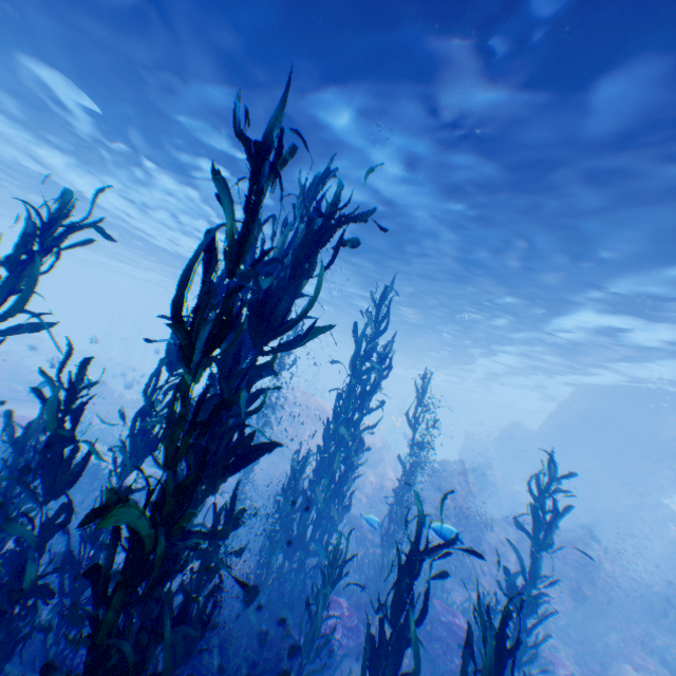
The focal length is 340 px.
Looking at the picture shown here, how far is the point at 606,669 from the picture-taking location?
10430 mm

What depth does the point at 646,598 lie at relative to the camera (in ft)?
45.2

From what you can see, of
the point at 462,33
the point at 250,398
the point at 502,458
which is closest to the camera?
the point at 250,398

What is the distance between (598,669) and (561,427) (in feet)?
63.9

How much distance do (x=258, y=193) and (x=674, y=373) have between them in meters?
26.2

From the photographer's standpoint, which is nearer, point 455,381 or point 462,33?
point 462,33

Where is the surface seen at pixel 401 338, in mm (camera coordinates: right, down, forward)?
(6204, 51, 32812)

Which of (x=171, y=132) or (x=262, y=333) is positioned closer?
(x=262, y=333)

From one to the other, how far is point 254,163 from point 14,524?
3883 millimetres

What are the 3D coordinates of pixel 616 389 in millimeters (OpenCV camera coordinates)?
(20637, 3799, 25062)

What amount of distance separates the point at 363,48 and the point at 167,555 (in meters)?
8.78

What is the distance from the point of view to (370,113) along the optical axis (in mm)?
8281

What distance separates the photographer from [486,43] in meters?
6.05

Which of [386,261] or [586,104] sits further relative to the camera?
[386,261]

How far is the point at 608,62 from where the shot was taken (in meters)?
5.77

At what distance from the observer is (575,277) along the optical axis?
12.7 metres

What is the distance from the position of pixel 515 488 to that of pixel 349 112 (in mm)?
27719

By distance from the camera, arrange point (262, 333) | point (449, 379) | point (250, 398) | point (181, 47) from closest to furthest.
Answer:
1. point (262, 333)
2. point (250, 398)
3. point (181, 47)
4. point (449, 379)

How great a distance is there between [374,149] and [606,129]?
206 inches

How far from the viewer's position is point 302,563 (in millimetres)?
7750

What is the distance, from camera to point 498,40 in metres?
5.95

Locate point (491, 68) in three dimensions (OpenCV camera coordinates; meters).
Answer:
(2.92, -5.13, 6.42)

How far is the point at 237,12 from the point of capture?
270 inches
